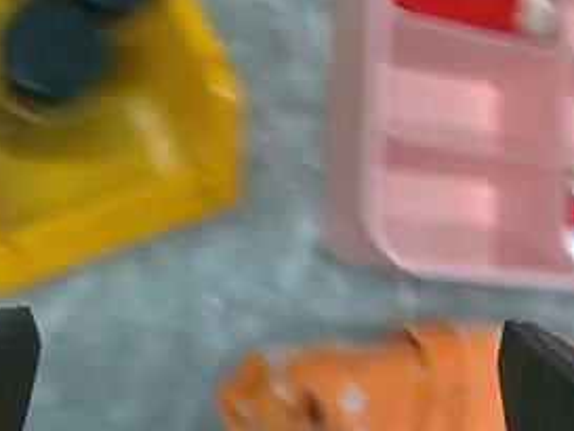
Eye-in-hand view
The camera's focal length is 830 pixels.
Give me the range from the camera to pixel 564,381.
11.2 cm

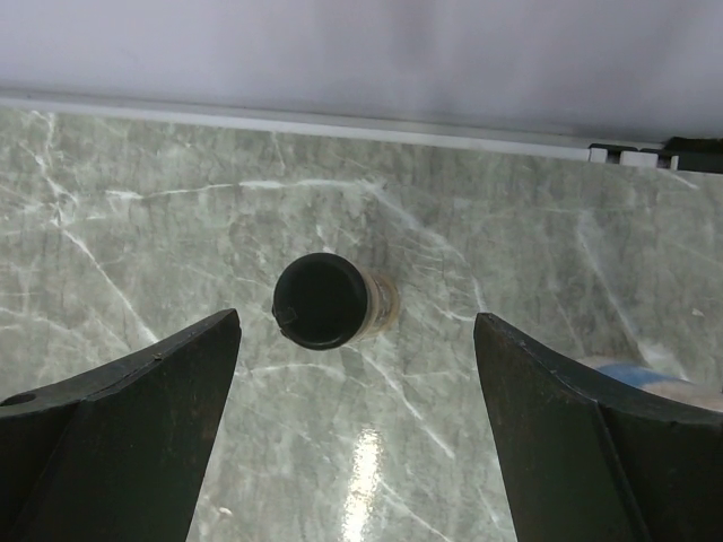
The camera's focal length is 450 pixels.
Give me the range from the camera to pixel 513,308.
26.9 cm

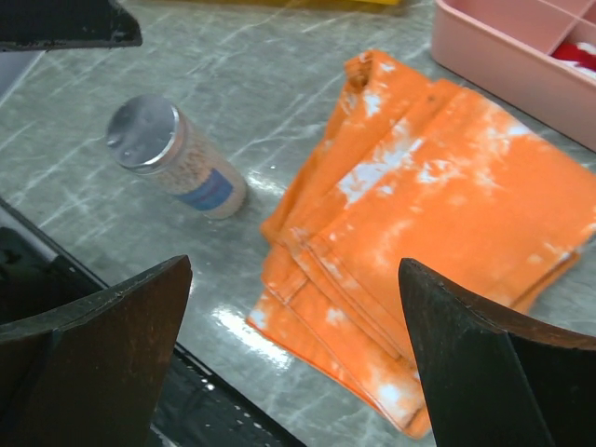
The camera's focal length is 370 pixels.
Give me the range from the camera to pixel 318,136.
39.7 cm

